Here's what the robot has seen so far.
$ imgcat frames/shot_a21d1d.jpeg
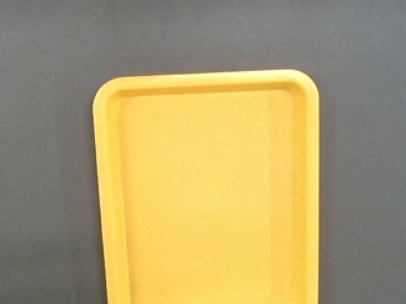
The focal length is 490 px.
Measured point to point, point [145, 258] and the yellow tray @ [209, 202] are 11.1 centimetres apart.
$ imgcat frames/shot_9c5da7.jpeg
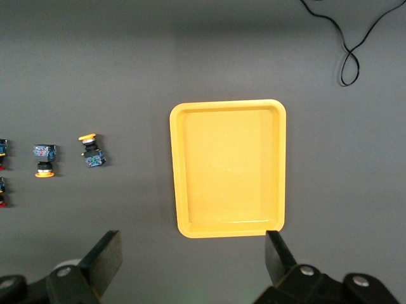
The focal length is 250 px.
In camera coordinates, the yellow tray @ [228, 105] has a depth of 55.6 centimetres.
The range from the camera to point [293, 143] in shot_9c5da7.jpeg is 59.7 centimetres.
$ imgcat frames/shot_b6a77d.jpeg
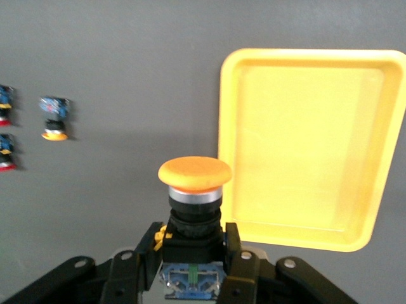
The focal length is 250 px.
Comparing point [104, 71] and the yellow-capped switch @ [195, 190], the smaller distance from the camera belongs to the yellow-capped switch @ [195, 190].
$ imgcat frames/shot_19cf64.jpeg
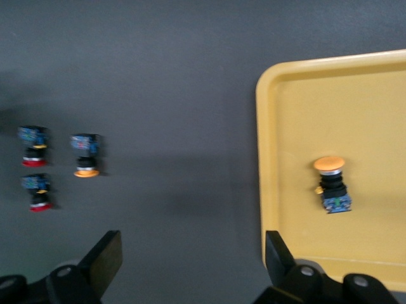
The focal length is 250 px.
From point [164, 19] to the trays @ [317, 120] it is 27.4 centimetres.
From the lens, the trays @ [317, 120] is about 34.9 centimetres away.
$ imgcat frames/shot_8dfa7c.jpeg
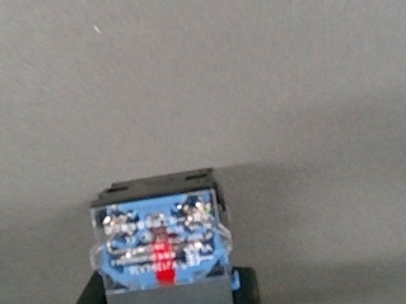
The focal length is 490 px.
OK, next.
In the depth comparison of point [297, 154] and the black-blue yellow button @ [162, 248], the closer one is the black-blue yellow button @ [162, 248].
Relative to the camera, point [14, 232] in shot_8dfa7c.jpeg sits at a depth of 18.4 centimetres.
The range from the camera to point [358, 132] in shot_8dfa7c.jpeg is 17.2 centimetres.
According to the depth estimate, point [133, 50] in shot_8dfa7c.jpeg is 17.1 centimetres from the camera.
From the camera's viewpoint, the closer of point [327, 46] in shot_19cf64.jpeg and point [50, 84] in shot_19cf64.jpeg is point [327, 46] in shot_19cf64.jpeg.
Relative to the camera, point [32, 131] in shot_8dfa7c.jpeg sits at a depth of 17.7 centimetres.
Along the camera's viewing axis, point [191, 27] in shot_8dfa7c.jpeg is 16.9 centimetres out.
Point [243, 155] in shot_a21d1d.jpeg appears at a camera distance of 61.0 centimetres.
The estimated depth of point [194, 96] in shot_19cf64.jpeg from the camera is 39.1 centimetres.
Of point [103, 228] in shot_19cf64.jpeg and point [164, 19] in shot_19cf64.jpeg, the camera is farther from point [103, 228] in shot_19cf64.jpeg.
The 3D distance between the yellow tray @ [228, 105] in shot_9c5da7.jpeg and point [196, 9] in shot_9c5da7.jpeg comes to 22.6 centimetres.
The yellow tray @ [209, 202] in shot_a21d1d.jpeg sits 61.4 centimetres from the camera.
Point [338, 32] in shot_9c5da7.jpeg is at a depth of 55.0 centimetres.
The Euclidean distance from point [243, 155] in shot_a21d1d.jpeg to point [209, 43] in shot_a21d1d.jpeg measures 14.3 centimetres.
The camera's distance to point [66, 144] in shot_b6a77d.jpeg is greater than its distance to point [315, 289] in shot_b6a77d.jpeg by 40.5 centimetres.
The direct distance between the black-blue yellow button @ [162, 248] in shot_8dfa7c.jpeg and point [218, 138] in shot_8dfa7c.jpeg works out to 5.1 centimetres.
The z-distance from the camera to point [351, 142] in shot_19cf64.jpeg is 34.6 centimetres.
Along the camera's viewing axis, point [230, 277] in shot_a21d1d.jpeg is 62.8 centimetres out.
